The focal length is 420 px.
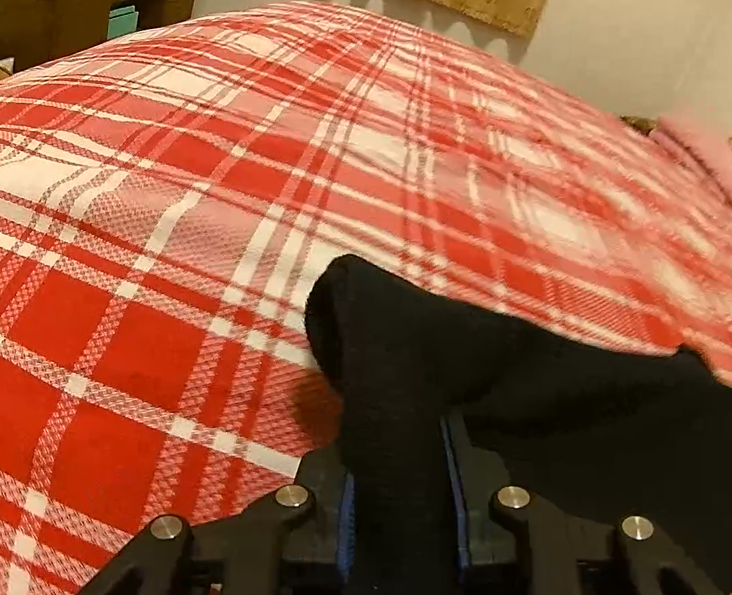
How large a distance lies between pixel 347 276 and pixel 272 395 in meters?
0.05

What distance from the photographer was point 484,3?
1720 millimetres

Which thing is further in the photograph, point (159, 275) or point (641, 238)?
point (641, 238)

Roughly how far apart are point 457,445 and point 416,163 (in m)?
0.25

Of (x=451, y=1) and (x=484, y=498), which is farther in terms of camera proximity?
(x=451, y=1)

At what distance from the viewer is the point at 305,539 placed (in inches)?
2.72

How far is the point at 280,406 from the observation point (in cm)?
13.2

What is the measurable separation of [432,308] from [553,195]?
0.935 ft

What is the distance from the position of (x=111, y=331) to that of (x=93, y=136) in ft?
0.45

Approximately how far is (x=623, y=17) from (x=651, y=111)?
0.62 m

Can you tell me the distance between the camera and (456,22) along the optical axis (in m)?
1.87

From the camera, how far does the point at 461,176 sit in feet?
1.05

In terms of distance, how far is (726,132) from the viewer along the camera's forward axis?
1.36m

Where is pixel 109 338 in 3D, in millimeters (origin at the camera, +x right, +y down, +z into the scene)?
(-87, 13, 120)

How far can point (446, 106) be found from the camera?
1.530 feet

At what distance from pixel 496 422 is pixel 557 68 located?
2.45m

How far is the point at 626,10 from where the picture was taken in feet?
5.17

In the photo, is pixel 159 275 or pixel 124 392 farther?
pixel 159 275

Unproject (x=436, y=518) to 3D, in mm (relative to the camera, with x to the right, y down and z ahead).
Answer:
(16, 51, 86)

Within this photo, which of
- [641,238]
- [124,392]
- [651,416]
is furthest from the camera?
[641,238]

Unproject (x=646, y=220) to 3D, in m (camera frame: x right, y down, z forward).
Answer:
(0.358, -0.103, 0.441)

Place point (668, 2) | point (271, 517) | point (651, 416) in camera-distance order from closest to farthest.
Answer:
point (271, 517) < point (651, 416) < point (668, 2)

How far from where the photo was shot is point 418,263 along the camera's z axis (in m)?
0.21
